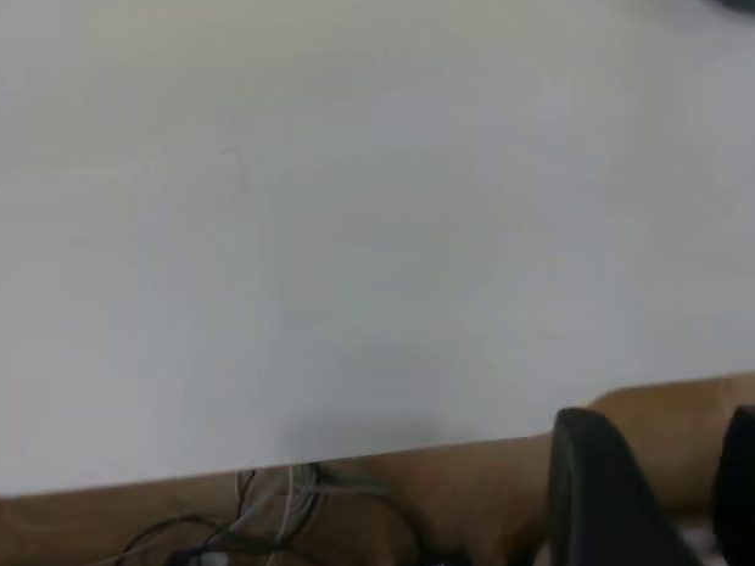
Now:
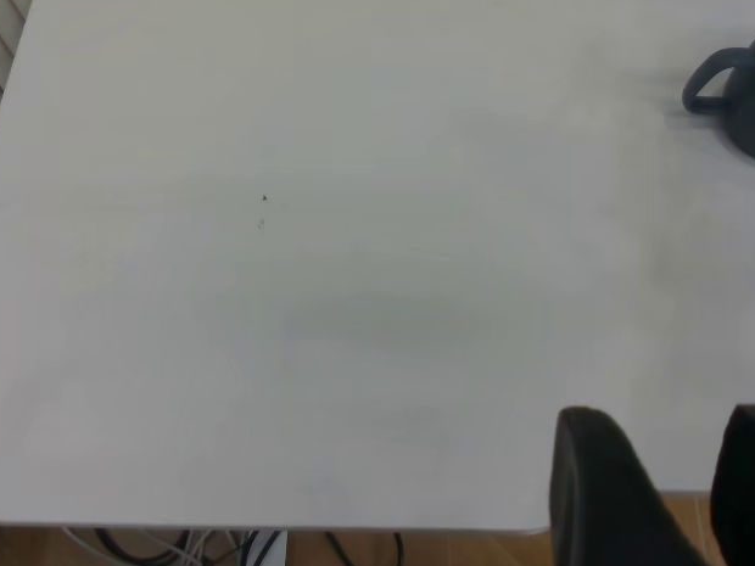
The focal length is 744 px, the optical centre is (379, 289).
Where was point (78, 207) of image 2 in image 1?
[57, 180]
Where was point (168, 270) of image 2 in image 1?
[162, 235]
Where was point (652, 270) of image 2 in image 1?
[637, 160]
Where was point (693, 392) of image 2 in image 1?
[681, 282]
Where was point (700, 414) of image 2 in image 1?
[688, 303]
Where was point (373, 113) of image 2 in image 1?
[332, 21]
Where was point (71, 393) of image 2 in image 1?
[103, 370]
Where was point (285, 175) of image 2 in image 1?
[254, 111]
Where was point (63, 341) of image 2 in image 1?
[82, 321]
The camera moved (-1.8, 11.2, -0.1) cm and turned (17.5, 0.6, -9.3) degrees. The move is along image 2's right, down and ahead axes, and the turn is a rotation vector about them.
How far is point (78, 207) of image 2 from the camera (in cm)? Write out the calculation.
Same point in image 1: (57, 180)
Lens distortion: small
With the camera's turn undone = (57, 180) rotated by (-17.5, -0.6, 9.3) degrees = (54, 357)
Parallax in y = 357 − 207 = 150 px
Pixels from centre = 357 − 289 = 68 px
Depth = (focal length × move down − pixels from centre × move ahead) ÷ parallax = (744 × 11.2 − 68 × (-0.1)) ÷ 150 = (8332.8 − (-6.8)) ÷ 150 = 8339.6 ÷ 150 = 55.6 cm
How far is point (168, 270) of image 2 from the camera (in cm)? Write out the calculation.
Same point in image 1: (162, 235)
Lens distortion: small
With the camera's turn undone = (162, 235) rotated by (-17.5, -0.6, 9.3) degrees = (143, 428)
Parallax in y = 428 − 270 = 158 px
Pixels from centre = 428 − 289 = 139 px
Depth = (focal length × move down − pixels from centre × move ahead) ÷ parallax = (744 × 11.2 − 139 × (-0.1)) ÷ 158 = (8332.8 − (-13.9)) ÷ 158 = 8346.7 ÷ 158 = 52.8 cm
